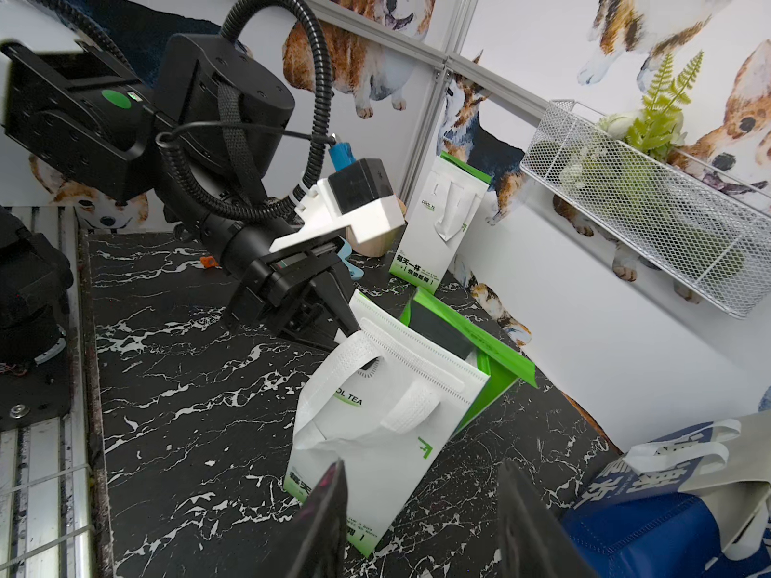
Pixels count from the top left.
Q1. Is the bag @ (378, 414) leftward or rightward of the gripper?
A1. Left.

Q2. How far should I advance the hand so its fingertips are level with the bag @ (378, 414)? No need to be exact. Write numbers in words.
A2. Five inches.

